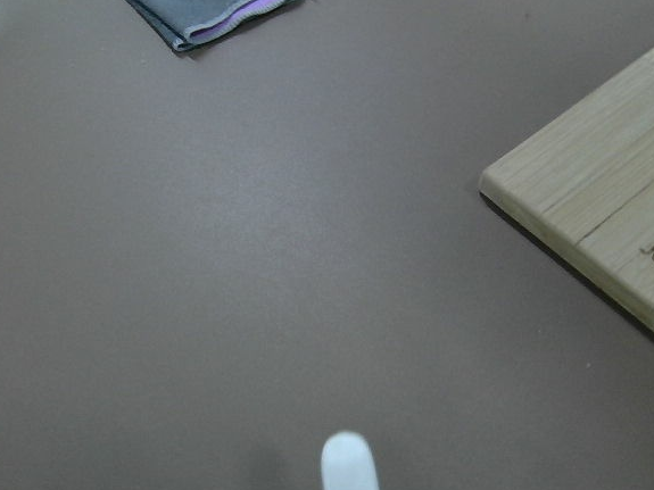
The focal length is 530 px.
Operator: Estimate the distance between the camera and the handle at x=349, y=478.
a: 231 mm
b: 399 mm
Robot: a
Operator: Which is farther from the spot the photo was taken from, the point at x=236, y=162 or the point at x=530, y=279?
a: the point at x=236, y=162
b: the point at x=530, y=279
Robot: a
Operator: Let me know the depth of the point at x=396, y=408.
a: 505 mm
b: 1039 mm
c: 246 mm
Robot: c
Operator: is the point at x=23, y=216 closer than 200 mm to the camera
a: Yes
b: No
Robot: b
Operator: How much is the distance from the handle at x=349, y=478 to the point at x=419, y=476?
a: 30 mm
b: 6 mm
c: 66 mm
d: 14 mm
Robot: a
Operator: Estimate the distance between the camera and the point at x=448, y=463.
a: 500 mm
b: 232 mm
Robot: b
